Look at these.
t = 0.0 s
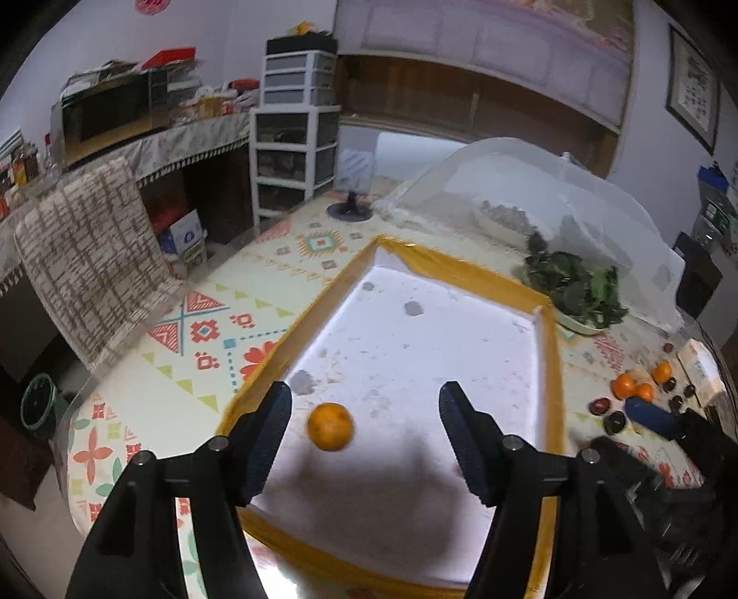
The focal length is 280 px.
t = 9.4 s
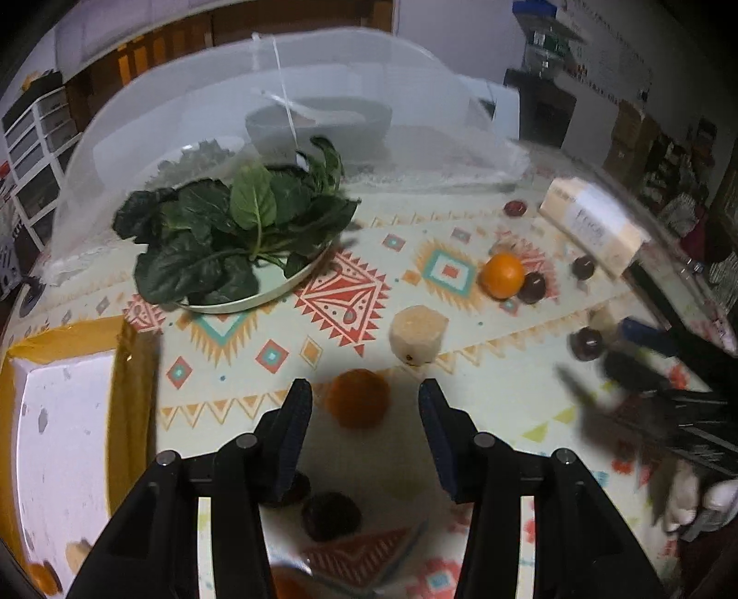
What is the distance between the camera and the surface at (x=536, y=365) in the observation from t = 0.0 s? Maybe 26.1 cm.
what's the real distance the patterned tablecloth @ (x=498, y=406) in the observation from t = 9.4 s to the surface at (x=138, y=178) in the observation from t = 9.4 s Straight line: 50.5 cm.
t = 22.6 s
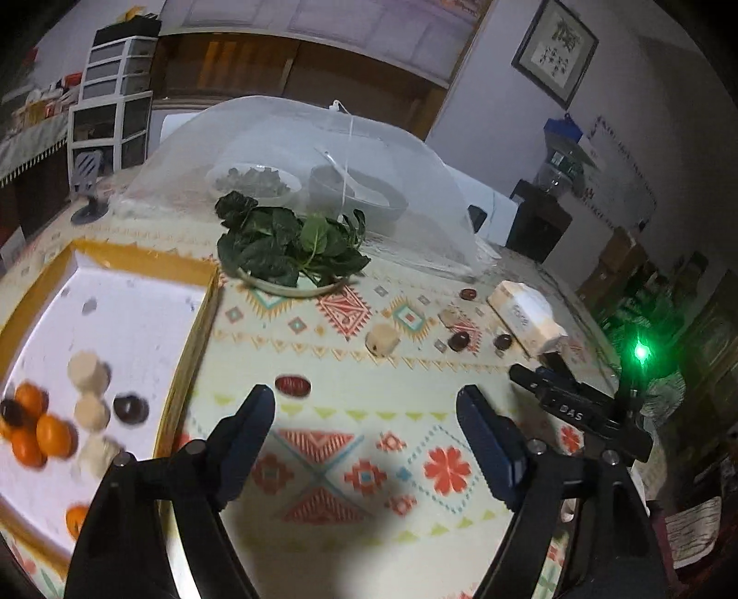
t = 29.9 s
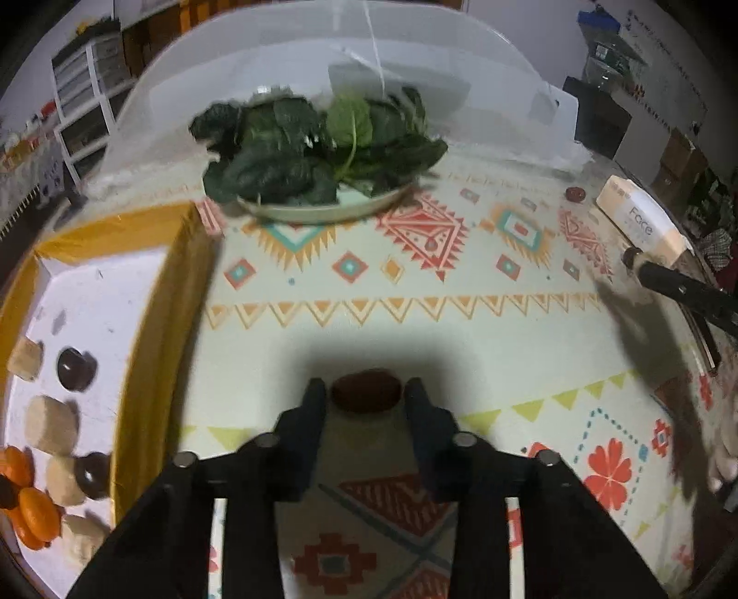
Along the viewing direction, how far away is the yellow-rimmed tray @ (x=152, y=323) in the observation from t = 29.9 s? 10.1 cm, roughly.
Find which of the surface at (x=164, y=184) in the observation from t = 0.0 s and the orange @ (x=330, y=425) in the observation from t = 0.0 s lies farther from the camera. the surface at (x=164, y=184) in the observation from t = 0.0 s
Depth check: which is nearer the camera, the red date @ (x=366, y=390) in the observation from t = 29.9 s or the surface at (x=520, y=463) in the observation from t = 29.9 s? The surface at (x=520, y=463) in the observation from t = 29.9 s is nearer the lens.
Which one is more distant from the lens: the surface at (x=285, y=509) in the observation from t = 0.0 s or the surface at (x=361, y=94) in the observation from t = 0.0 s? The surface at (x=361, y=94) in the observation from t = 0.0 s is farther.
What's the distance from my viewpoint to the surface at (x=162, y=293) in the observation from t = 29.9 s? It's about 10.9 cm away.
